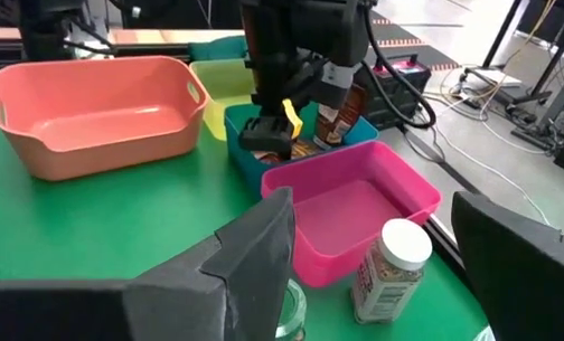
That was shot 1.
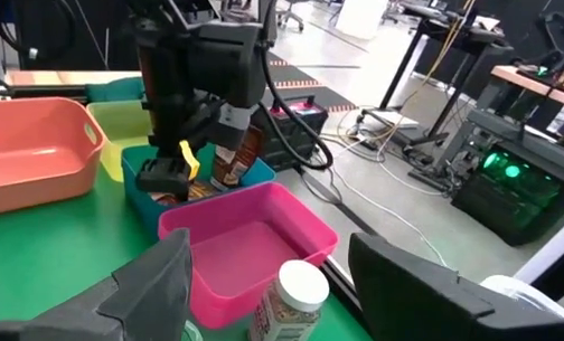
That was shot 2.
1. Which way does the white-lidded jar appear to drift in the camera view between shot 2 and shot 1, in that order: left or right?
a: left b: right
b
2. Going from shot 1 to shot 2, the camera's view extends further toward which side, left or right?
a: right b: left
a
